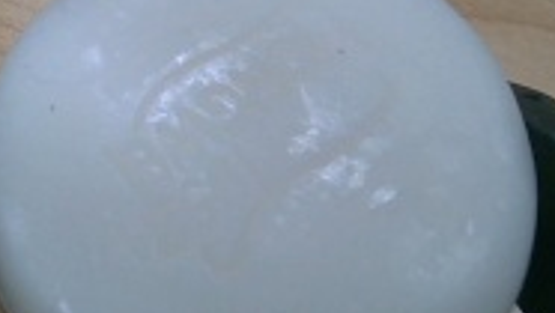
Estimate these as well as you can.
Check whether pixel column 31, row 311 lies at a greater depth than pixel column 526, row 96.
=> No.
For the log: distance between pixel column 526, row 96 and pixel column 466, row 87? Roughly is fine.
=> 0.02 meters.
What's the depth to pixel column 466, row 87? Roughly is fine.
=> 0.08 meters.
What distance separates pixel column 305, row 147 from the camera? Roughly is fine.
=> 0.07 meters.
Distance of pixel column 22, row 165 from the lens? Roughly is fine.
=> 0.07 meters.
What's the 3D distance pixel column 434, row 171 to pixel column 22, row 165? Roughly is fine.
=> 0.05 meters.
Estimate the camera's range to pixel column 434, row 171. Roughly is fine.
=> 0.07 meters.
